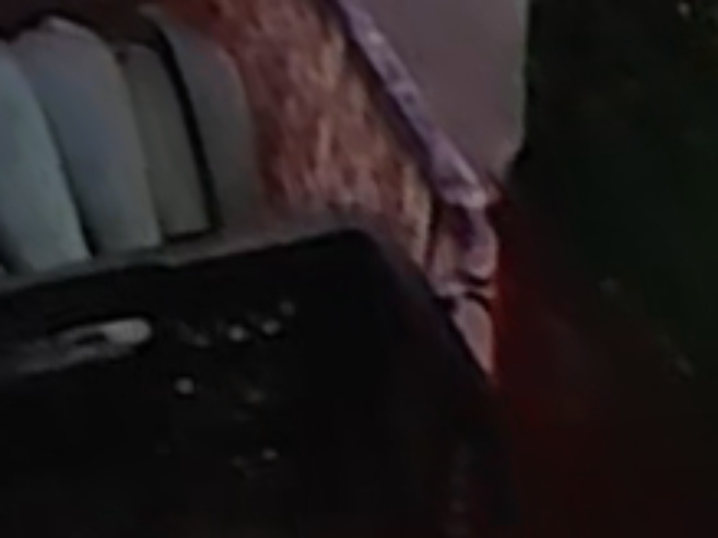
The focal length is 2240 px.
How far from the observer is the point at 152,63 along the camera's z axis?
210.8cm

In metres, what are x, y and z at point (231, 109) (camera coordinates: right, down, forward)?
(-0.124, -0.156, 2.209)

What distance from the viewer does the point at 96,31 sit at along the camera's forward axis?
84.11 inches

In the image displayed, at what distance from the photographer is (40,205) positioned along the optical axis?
2080 millimetres

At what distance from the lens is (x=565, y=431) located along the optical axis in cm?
127.8

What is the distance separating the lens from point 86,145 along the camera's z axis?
6.927 ft

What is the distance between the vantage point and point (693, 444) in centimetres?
122.1

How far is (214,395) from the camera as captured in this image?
1389mm

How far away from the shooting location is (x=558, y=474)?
4.200 feet

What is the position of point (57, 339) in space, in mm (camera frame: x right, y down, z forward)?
(-185, 43, 1401)

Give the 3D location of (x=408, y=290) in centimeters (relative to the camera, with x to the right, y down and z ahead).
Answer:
(2.9, 1.2, 131.7)

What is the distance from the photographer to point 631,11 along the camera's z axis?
1.23 meters

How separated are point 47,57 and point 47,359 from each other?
78.8 cm
